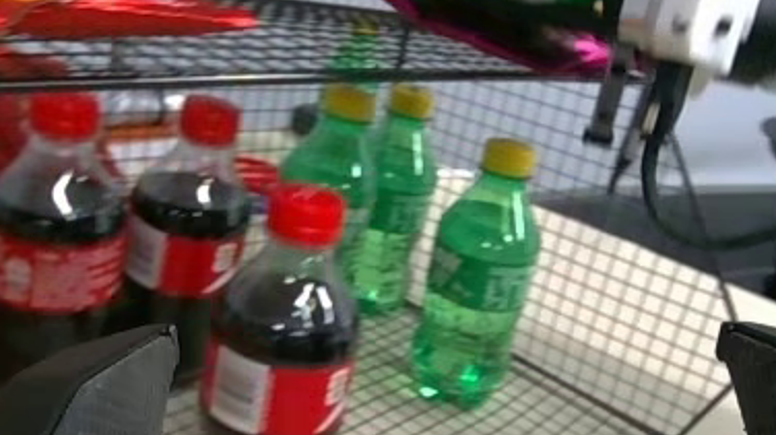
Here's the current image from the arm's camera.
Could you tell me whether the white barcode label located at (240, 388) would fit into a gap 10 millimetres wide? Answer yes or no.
no

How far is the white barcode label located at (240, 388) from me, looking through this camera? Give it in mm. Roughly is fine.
307 millimetres.

